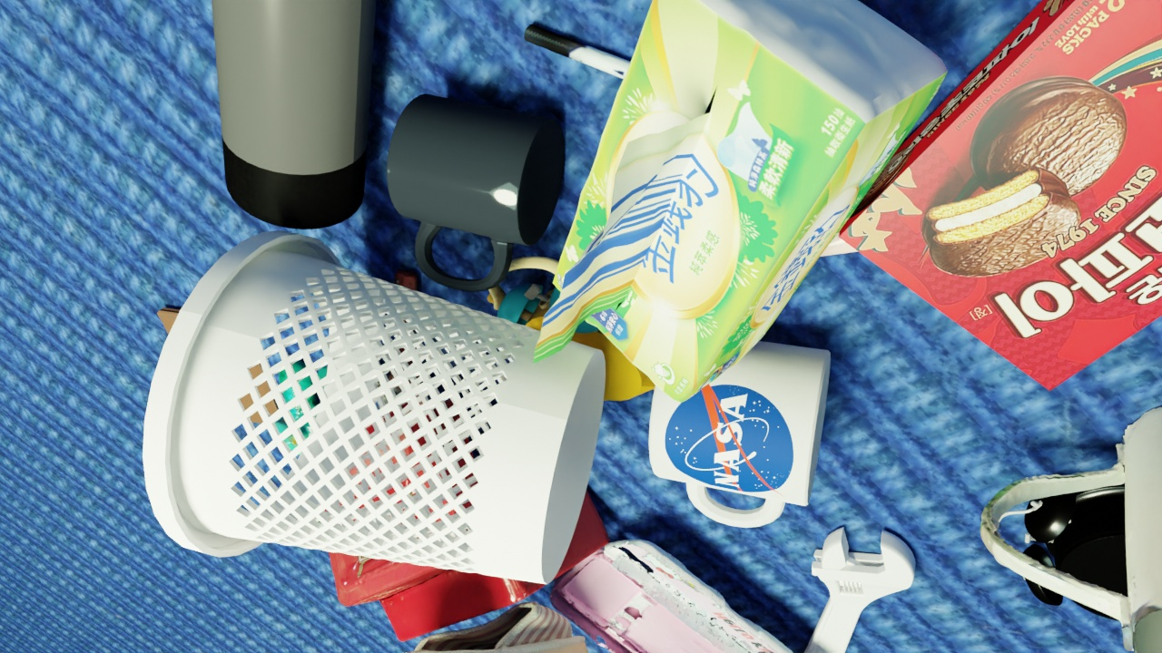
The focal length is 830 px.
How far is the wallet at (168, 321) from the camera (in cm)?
73.4
